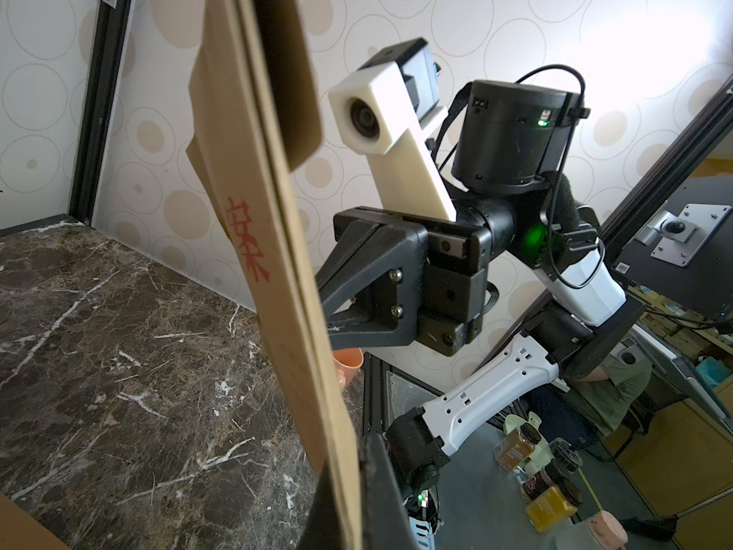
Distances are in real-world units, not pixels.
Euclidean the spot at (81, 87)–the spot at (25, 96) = 4 inches
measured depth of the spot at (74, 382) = 15 inches
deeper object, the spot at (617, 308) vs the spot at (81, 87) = The spot at (81, 87)
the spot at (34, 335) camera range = 16 inches
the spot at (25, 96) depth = 19 inches
